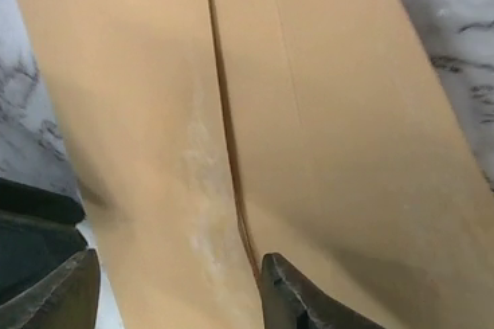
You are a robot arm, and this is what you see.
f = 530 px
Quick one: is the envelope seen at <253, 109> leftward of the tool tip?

no

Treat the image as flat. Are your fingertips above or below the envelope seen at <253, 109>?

below

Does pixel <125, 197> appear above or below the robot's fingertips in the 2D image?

above

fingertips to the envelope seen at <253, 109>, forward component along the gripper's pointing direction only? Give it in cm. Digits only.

3.9

